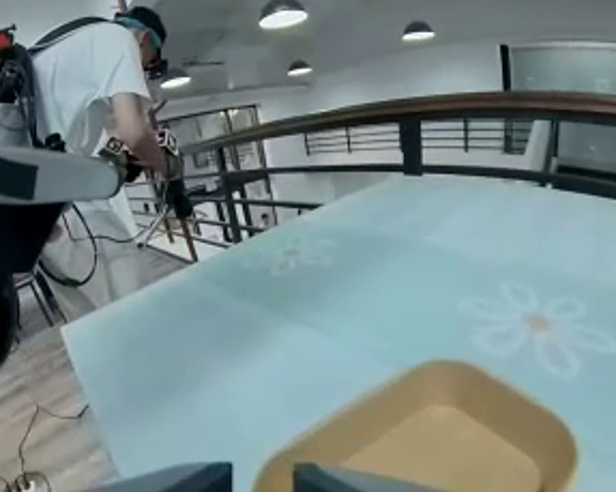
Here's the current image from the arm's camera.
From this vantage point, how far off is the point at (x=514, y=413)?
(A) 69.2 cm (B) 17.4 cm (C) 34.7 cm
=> B
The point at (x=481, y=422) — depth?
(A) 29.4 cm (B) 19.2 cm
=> B
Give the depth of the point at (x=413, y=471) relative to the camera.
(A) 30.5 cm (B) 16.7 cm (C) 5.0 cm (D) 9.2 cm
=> B
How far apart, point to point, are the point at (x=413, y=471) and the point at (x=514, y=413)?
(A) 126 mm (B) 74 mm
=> B
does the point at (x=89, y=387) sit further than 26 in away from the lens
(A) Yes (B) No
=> B
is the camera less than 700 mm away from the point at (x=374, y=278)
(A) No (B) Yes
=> B
